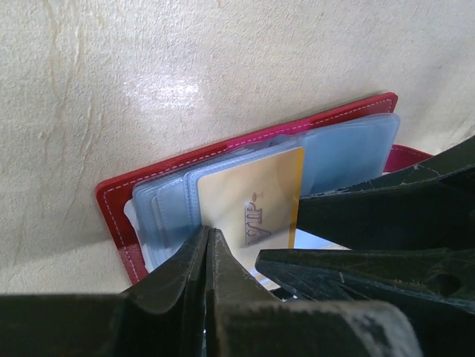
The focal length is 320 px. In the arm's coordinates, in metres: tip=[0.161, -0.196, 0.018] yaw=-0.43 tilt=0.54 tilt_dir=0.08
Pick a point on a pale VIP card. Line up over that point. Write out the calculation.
Pale VIP card: at (249, 193)
Going straight down, the gripper lands at: (195, 216)
Error right in the picture ~ 0.022 m
Error up in the picture ~ 0.014 m
Picture right, in the arm's axes = (cos(yaw), sin(yaw)) = (cos(-0.43), sin(-0.43)) = (0.909, -0.417)
Picture up, in the arm's axes = (-sin(yaw), cos(yaw)) = (0.417, 0.909)
Move = error right * picture right + error up * picture up = 0.022 * (0.909, -0.417) + 0.014 * (0.417, 0.909) = (0.026, 0.004) m
New position = tip + move = (0.161, -0.196) + (0.026, 0.004) = (0.187, -0.192) m
Length of the move = sqrt(0.026**2 + 0.004**2) = 0.026 m
Lined up before the move (within 0.02 m)? 0.026 >= 0.02, so no
